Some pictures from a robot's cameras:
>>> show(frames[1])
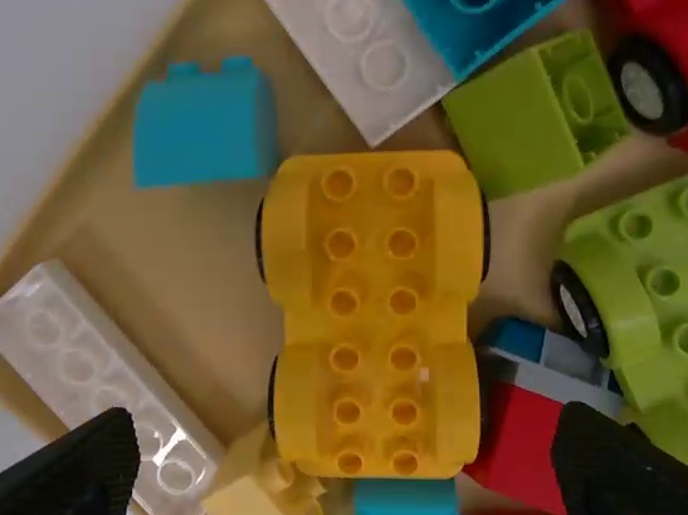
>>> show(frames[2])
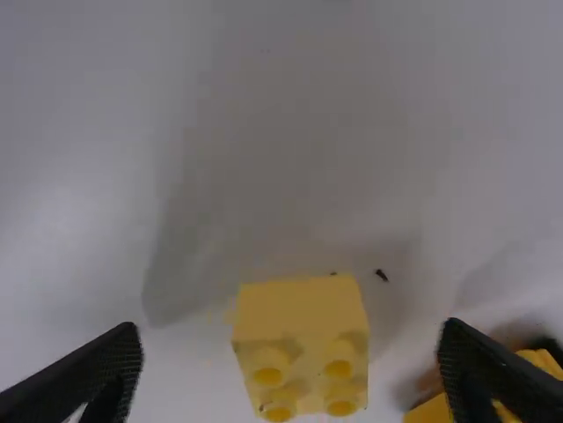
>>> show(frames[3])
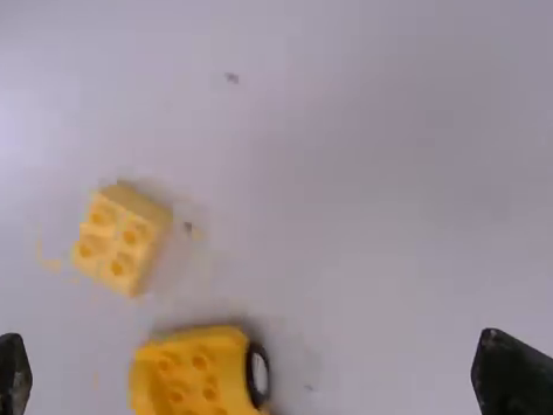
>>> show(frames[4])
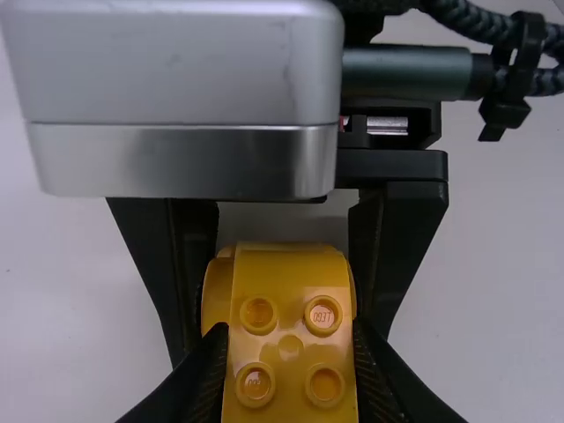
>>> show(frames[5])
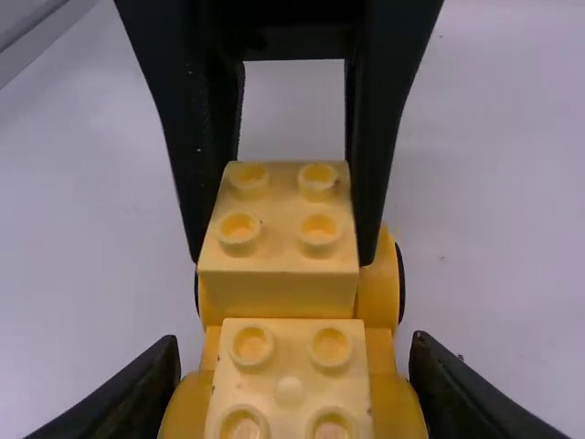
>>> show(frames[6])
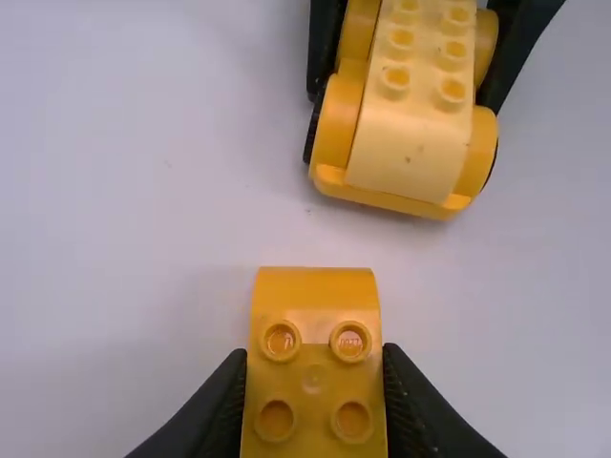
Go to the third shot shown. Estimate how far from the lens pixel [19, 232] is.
22.0 centimeters or so.

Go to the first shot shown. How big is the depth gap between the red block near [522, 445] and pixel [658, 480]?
It's 7.6 centimeters farther away.

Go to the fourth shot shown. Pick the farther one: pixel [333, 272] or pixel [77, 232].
I'd go with pixel [77, 232].

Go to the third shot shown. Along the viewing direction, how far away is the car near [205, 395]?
It's 19.8 centimeters away.

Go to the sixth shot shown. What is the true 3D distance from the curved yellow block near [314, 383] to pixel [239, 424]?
Estimated: 1.8 centimeters.

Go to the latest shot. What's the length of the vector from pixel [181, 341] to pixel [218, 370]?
approx 4.0 centimeters

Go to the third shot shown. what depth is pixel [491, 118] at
17.1 centimeters or so.

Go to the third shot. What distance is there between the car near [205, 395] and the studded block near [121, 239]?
They're about 7.6 centimeters apart.

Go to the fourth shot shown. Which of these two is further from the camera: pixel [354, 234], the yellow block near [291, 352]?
Farther: pixel [354, 234]

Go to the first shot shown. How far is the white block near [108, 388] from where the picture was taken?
It's 16.3 centimeters away.

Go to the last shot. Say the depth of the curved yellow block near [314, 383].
Estimated at 8.3 centimeters.

